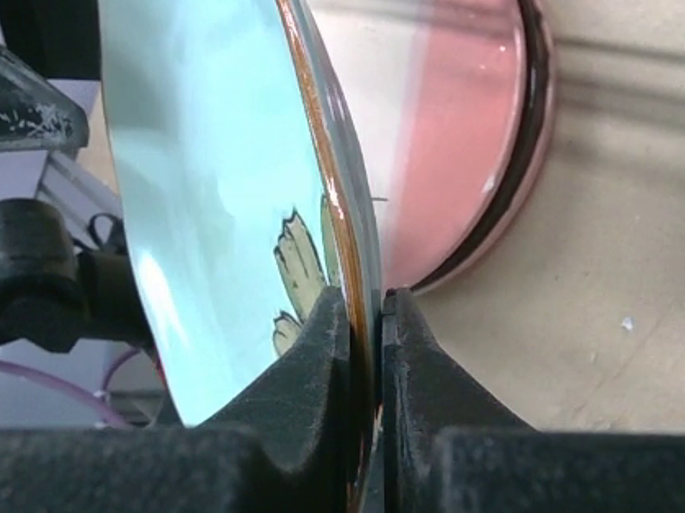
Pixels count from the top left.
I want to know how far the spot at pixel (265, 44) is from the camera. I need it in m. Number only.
0.163

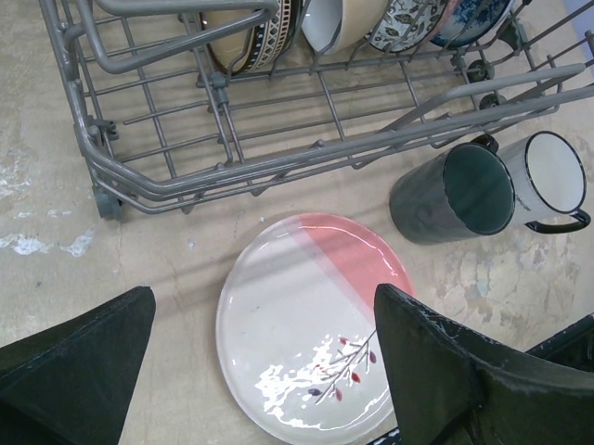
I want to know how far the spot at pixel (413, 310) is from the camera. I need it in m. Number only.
0.112

